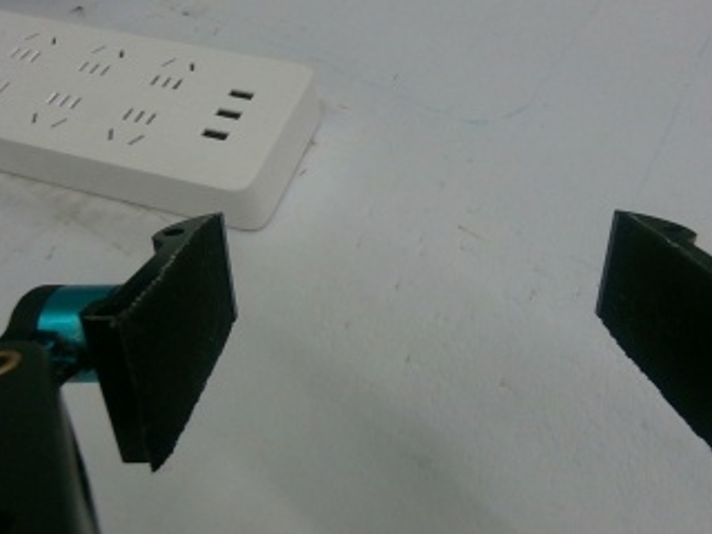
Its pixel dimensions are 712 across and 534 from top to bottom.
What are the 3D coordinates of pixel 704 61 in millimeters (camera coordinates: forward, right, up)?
(277, 208, 123)

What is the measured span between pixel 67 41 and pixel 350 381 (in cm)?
23.9

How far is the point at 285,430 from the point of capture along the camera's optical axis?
18.0cm

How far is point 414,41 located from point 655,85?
14.3 cm

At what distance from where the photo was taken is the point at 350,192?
0.781 ft

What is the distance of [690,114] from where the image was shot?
10.03 inches

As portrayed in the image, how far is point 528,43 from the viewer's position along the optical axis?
0.962ft

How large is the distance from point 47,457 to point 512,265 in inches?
7.49

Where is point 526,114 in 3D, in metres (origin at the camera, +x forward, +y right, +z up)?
(0.260, 0.093, 0.084)

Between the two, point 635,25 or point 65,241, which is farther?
point 635,25

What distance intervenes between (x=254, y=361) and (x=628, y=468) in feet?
0.471

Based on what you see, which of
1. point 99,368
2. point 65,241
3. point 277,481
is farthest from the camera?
point 65,241

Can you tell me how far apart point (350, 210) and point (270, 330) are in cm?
7.0

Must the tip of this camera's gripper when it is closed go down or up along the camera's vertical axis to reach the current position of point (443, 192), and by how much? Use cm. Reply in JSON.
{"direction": "up", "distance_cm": 4.3}

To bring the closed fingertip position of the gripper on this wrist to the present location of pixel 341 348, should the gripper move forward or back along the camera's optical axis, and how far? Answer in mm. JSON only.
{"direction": "forward", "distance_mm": 84}

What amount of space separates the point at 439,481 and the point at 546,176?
153 mm

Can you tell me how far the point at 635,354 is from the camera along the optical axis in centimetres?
9.5

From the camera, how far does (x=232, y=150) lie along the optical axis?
0.710 ft

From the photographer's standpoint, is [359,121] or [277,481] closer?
[277,481]

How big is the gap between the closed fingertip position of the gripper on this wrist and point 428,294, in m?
0.096

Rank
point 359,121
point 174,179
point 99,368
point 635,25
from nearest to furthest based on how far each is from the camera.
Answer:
point 99,368, point 174,179, point 359,121, point 635,25

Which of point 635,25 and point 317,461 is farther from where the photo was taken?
point 635,25

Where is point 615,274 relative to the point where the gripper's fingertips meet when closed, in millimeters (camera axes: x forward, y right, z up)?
(-13, 41, 5)

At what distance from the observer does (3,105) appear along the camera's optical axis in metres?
0.240

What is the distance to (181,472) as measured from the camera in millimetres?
175

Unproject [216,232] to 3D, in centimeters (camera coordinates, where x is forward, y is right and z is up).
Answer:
(10.5, -3.0, 0.7)

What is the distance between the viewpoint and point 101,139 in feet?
0.736
